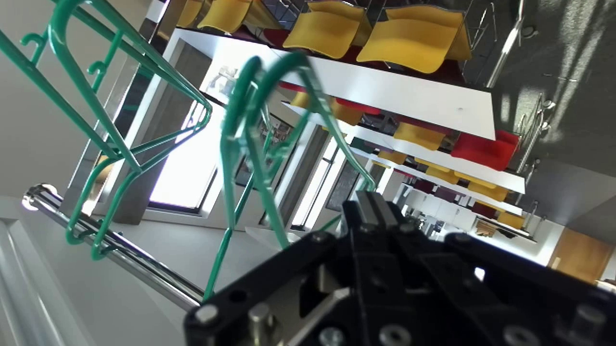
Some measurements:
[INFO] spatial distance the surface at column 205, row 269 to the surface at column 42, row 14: 9.4 feet
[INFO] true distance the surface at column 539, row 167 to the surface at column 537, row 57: 10.1 feet
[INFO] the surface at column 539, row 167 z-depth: 15.8 feet
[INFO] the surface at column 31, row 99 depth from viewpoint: 9.3 feet
